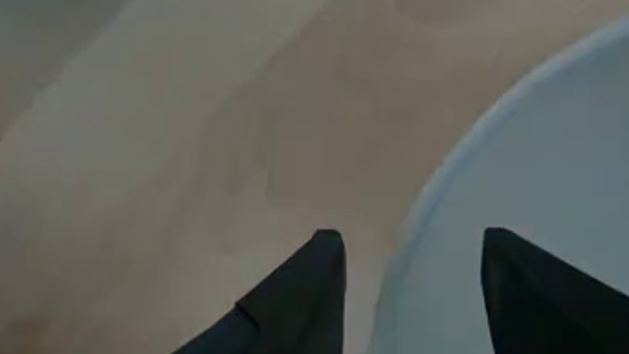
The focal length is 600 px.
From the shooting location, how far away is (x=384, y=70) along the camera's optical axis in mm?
181

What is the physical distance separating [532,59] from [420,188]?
2.05 inches

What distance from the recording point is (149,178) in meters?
0.20

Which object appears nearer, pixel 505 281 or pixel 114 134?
pixel 505 281

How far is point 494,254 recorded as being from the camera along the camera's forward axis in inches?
3.76

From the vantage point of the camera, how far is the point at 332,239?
100 mm

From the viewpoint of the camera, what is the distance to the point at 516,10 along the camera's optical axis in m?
0.17

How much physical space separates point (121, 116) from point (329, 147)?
2.66 inches

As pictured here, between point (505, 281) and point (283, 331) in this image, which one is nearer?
point (283, 331)

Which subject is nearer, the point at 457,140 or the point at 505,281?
the point at 505,281

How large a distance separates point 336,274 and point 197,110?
0.12 metres

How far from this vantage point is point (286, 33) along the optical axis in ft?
0.60

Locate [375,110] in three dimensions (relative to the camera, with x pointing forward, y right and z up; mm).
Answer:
(183, 19, 21)

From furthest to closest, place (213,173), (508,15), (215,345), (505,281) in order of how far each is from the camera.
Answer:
1. (213,173)
2. (508,15)
3. (505,281)
4. (215,345)

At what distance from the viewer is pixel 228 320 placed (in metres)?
0.07

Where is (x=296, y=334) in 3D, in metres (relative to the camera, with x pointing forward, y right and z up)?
(0.067, -0.002, -0.017)

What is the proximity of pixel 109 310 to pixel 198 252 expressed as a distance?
38 mm

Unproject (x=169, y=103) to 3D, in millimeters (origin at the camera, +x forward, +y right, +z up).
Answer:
(192, -46, 24)

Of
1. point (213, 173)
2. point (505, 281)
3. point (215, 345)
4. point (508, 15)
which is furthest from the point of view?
point (213, 173)

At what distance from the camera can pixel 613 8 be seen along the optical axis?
6.63 inches

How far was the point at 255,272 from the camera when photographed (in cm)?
19.7

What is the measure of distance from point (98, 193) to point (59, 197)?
13 millimetres

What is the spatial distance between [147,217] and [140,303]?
0.097 ft
